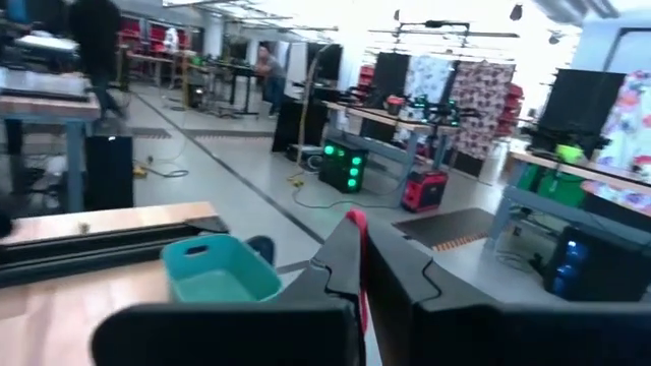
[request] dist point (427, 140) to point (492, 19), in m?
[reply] 2.24 meters
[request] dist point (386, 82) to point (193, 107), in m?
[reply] 3.23 meters
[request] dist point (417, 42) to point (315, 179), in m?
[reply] 2.40 meters
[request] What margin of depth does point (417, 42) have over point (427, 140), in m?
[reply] 0.79 meters
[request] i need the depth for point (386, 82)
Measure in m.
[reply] 3.67 meters
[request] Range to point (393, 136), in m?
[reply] 3.61 meters
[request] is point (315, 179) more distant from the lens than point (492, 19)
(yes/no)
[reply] No
